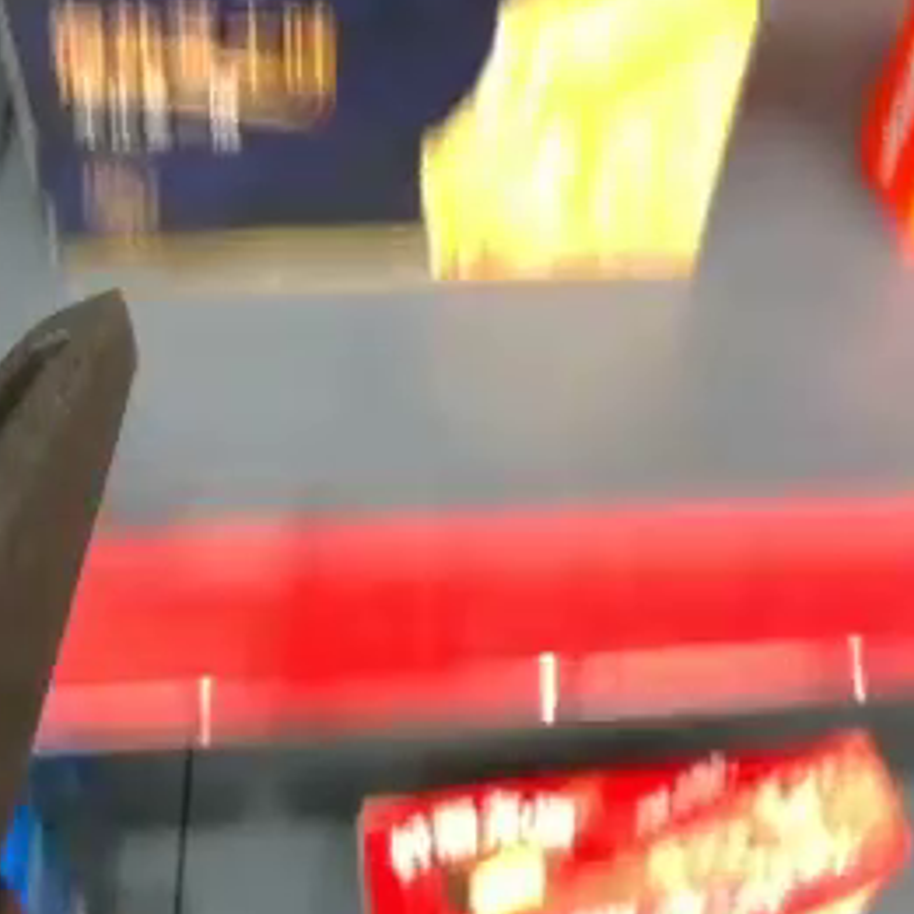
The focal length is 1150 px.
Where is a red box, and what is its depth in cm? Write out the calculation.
Pixel: (600, 873)
Endpoints: (370, 906), (904, 832)
Apparent size = √((904 − 370)² + (906 − 832)²) = 539 px
Real size ≈ 25.3 cm
Distance = focal length × real size ÷ apparent size = 1150 × 25.3 ÷ 539 = 54.0 cm
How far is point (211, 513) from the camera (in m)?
0.25
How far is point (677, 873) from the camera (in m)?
0.52
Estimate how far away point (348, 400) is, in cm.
27.3
